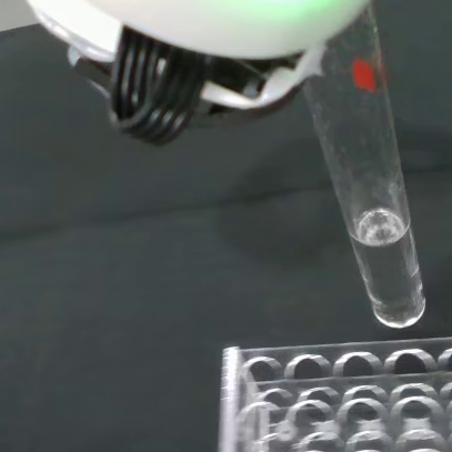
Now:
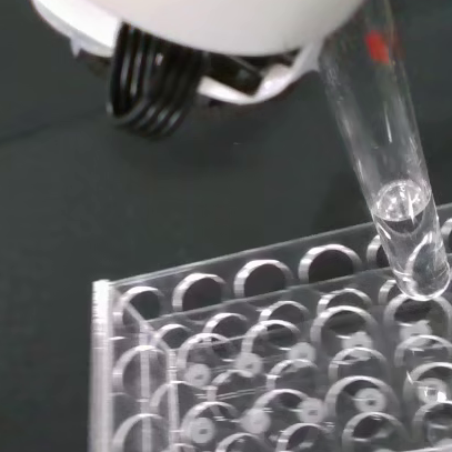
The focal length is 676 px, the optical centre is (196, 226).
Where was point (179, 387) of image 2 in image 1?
[272, 439]
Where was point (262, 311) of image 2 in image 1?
[348, 390]
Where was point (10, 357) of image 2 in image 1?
[132, 393]
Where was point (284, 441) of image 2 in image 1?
out of view
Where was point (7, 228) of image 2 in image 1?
[135, 287]
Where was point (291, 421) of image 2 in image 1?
out of view
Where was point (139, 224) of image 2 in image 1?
[245, 301]
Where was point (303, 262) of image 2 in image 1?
[390, 359]
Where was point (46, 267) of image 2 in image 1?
[165, 324]
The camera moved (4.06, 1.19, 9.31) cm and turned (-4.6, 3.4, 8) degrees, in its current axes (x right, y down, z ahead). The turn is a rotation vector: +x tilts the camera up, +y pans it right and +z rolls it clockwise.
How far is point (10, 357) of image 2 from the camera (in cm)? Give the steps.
In image 1: (132, 393)
Lens distortion: small
Corrected for the turn = (132, 393) rotated by (4.6, -3.4, -8) degrees = (113, 347)
Parallax in x = 113 - 10 = 103 px
Pixels from centre = 113 - 196 = -83 px
Depth = (focal length * move right - pixels from centre * move ahead) / parallax = (676 * 4.06 - (-83) * 9.31) / 103 = (2744.56 - (-772.73)) / 103 = 3517.29 / 103 = 34.1 cm
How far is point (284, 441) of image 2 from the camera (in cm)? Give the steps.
In image 1: out of view, so can't triangulate
Estimated depth ≈ 27.4 cm
